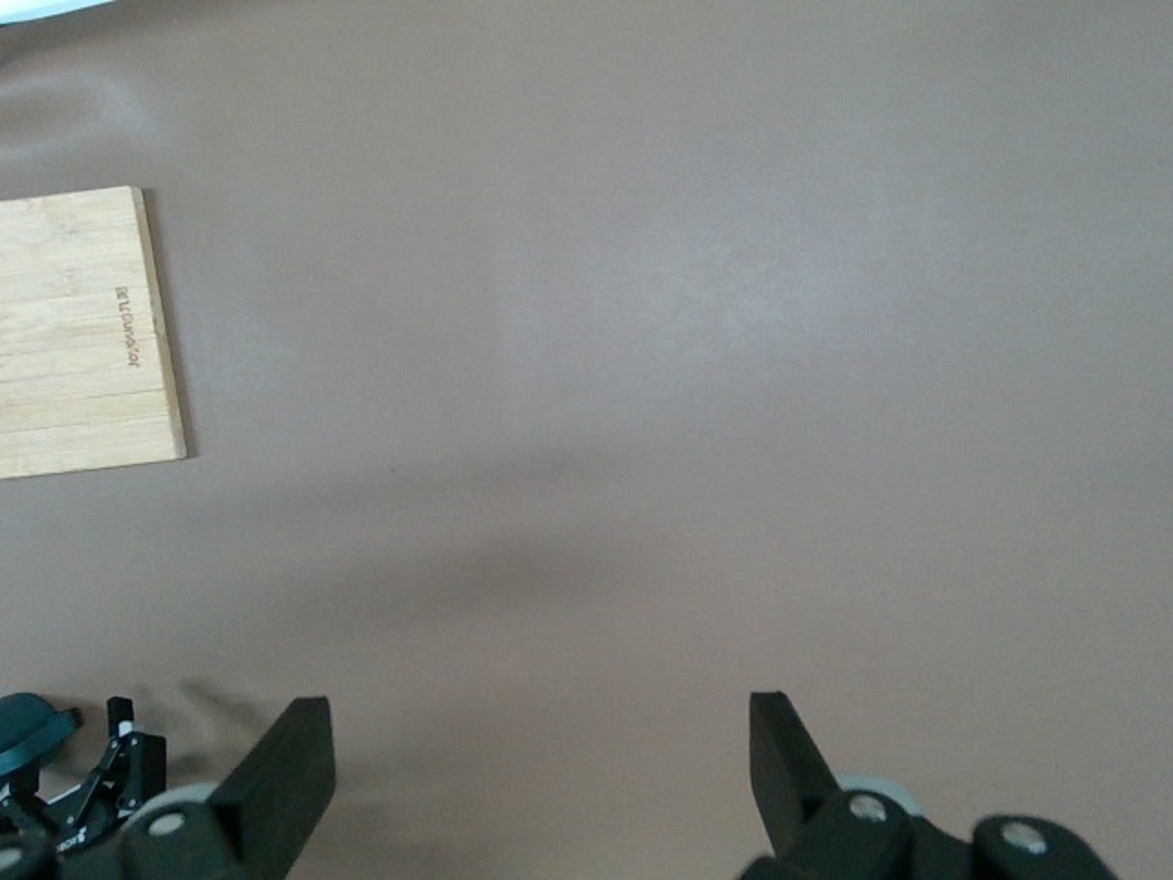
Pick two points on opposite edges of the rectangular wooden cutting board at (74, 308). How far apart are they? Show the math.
Actual size ≈ 23.6 cm
Endpoints: (61, 194), (93, 467)
Size in pixels = √((93 - 61)² + (467 - 194)²) = 275 px
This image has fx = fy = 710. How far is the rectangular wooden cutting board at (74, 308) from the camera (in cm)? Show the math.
Depth = focal length · actual size / size in pixels = 710 · 23.6 / 275 = 60.9 cm
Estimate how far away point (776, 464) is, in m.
0.614
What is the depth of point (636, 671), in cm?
64.1
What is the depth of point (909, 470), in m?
0.609
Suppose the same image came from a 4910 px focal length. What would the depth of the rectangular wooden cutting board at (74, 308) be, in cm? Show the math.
Depth = focal length · actual size / size in pixels = 4910 · 23.6 / 275 = 421.4 cm
